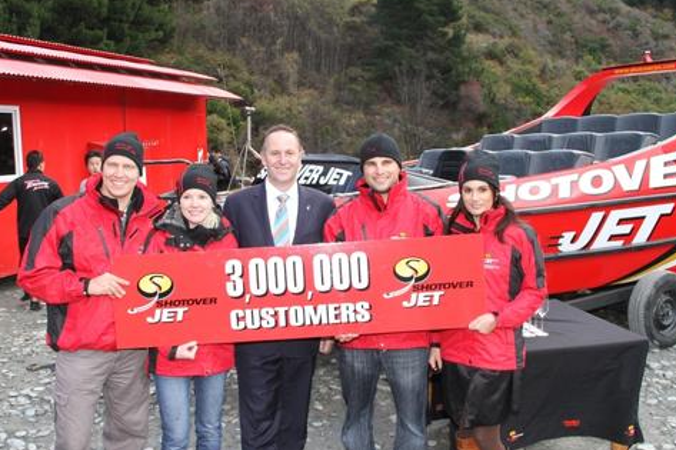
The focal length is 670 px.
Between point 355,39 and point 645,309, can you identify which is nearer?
point 645,309

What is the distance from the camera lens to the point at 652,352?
619 cm

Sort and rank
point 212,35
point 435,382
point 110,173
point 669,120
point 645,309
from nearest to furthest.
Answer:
point 110,173, point 435,382, point 645,309, point 669,120, point 212,35

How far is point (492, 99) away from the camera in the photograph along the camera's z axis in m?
29.7

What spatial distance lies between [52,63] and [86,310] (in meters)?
7.70

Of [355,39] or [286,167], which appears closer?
[286,167]

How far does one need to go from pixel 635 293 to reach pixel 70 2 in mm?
19279

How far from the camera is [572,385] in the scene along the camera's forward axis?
3.80 m

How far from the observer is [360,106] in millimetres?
27763

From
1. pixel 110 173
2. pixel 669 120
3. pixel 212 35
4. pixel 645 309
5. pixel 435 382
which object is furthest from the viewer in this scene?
pixel 212 35

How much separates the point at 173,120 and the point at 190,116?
2.32 feet

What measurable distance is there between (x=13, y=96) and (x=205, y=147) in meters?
5.59

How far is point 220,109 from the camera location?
23.7 meters

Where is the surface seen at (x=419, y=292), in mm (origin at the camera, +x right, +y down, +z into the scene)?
(397, 328, 3254)

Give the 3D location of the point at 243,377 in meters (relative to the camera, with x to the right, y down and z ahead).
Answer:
(-0.47, 0.76, 3.31)

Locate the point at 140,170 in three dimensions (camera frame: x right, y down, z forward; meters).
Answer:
(-0.94, -0.26, 3.16)

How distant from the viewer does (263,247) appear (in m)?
3.21

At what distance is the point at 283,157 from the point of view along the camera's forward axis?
324 cm

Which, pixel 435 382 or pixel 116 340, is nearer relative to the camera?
pixel 116 340

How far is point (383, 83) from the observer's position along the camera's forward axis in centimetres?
2882

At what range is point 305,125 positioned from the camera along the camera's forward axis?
2528 cm

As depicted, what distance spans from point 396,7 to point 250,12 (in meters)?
6.35

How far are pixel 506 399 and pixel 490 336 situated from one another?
0.31m
